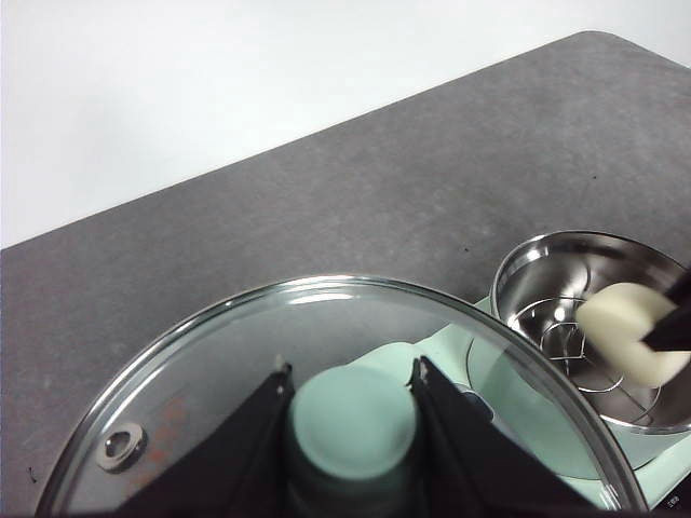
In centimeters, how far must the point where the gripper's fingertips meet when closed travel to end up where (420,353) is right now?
7.5

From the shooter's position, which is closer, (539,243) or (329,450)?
(329,450)

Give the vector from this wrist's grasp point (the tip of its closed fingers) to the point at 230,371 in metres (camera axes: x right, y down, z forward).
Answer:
(-0.043, 0.009, 0.045)

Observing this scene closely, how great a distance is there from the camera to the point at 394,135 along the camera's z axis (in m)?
0.69

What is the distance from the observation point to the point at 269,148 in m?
0.68

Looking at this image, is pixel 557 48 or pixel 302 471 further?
pixel 557 48

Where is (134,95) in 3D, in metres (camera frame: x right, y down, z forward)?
(-0.237, -0.178, 0.534)

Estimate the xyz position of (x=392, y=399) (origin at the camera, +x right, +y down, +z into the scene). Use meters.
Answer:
(0.008, 0.030, 0.103)

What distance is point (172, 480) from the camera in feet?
0.24

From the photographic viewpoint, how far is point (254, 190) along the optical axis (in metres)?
0.63

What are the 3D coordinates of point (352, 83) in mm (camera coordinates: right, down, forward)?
(-1, -246, 688)

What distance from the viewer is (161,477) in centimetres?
7.5

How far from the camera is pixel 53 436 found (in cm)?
41.7

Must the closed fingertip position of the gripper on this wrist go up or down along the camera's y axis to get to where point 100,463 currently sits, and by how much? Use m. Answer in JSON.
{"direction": "down", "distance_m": 0.029}

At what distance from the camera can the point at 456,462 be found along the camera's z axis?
0.08 meters

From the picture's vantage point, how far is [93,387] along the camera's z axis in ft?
1.47

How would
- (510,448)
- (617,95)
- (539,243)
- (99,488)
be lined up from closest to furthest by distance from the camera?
(510,448), (99,488), (539,243), (617,95)

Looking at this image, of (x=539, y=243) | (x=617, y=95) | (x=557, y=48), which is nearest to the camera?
(x=539, y=243)

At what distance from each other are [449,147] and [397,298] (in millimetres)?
531

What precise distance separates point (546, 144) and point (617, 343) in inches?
17.33

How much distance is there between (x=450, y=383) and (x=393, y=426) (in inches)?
0.64

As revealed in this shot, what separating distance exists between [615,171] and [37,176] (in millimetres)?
694

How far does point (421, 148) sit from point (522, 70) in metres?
0.27

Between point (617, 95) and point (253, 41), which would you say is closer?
point (253, 41)

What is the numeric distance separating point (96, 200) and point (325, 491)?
0.59 meters

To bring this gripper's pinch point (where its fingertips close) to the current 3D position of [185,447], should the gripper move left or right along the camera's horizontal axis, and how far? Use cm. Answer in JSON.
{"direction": "left", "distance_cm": 5.4}

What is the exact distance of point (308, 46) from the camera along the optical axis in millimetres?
612
